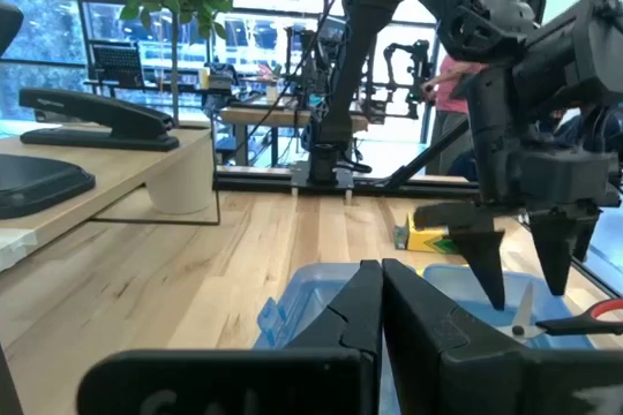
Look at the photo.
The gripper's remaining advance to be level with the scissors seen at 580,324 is 172 mm.
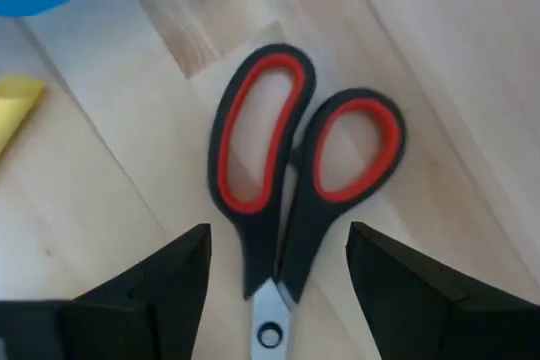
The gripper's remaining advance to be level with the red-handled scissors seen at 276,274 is 15 mm.
